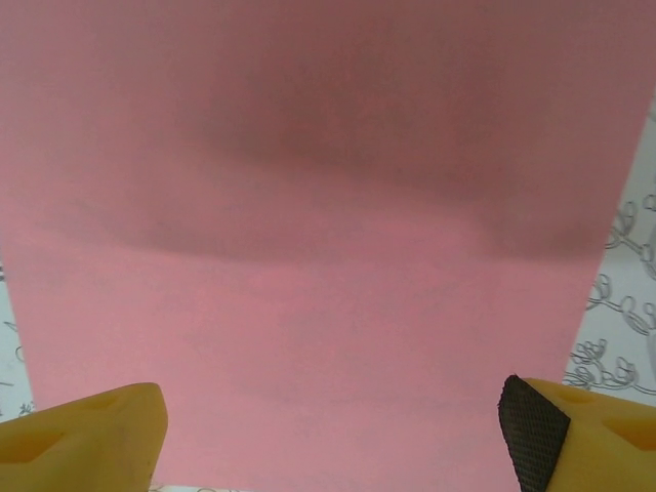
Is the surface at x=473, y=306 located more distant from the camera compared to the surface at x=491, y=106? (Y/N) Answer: Y
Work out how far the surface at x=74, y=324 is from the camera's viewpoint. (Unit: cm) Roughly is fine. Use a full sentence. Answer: From the look of it, the surface at x=74, y=324 is 14 centimeters from the camera.
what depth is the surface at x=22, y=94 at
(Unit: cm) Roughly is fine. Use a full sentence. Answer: The camera sees the surface at x=22, y=94 at a depth of 11 centimeters.
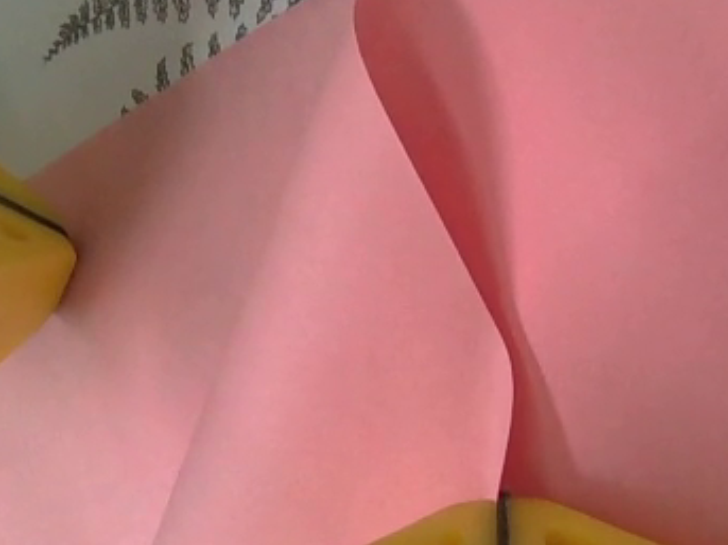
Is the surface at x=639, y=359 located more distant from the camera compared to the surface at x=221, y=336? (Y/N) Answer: N
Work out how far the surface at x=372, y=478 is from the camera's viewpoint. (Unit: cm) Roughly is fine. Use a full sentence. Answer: From the look of it, the surface at x=372, y=478 is 10 centimeters from the camera.
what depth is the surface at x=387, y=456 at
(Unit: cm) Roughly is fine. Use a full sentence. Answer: The camera sees the surface at x=387, y=456 at a depth of 10 centimeters.
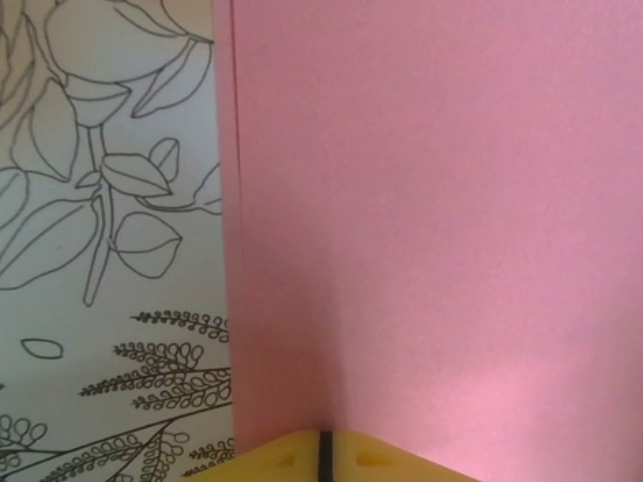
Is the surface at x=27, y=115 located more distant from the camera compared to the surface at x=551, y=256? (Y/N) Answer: N
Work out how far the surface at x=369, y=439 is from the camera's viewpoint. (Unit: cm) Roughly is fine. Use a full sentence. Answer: From the look of it, the surface at x=369, y=439 is 8 centimeters from the camera.
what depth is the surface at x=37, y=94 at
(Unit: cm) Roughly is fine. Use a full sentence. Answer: The camera sees the surface at x=37, y=94 at a depth of 7 centimeters.
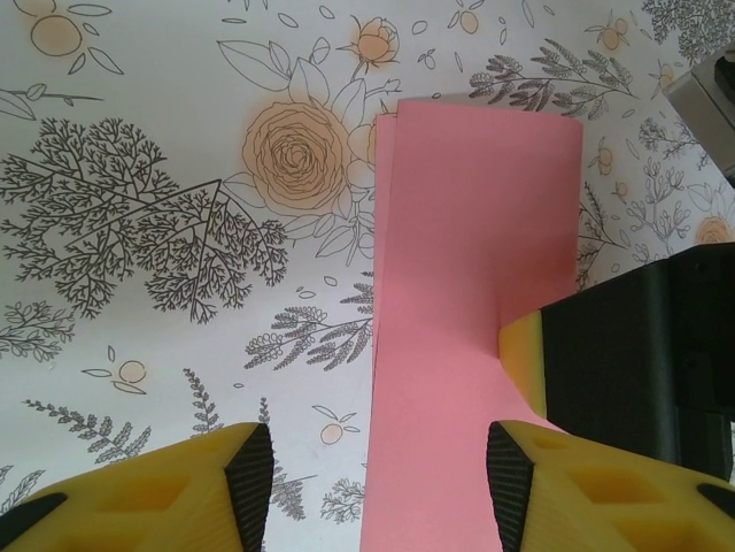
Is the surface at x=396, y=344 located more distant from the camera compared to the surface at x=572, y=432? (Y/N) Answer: Y
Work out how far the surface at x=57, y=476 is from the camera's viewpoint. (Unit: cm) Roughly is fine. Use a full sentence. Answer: From the look of it, the surface at x=57, y=476 is 13 centimeters from the camera.
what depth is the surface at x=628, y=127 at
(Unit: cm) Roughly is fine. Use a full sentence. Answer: The camera sees the surface at x=628, y=127 at a depth of 23 centimeters.
